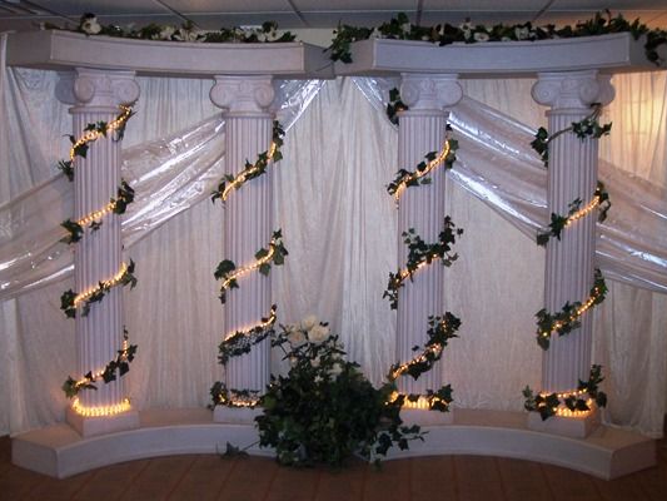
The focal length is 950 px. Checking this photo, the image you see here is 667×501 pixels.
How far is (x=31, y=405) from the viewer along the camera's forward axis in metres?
6.16

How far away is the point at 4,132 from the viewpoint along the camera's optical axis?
19.2 ft

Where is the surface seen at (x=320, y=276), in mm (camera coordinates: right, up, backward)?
(-85, -174, -6449)

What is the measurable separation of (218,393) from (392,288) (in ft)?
4.21

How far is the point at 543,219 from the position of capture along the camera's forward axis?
5.96 meters

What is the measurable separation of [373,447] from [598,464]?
133cm

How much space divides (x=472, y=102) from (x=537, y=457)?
2.26 meters

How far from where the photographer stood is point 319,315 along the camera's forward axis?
6.47 meters

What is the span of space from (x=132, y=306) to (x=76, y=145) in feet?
4.33

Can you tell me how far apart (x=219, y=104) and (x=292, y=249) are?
3.84ft

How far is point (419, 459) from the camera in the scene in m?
5.84

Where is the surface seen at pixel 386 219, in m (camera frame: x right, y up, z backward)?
(0.36, 0.21, -6.43)

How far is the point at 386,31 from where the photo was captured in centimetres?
560

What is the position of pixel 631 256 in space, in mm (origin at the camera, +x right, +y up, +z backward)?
(1871, -35, -5973)

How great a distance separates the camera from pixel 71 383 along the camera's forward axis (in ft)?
18.8

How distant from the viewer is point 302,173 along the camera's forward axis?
642 cm

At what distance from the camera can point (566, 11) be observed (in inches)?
222

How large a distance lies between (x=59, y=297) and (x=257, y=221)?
4.78 feet
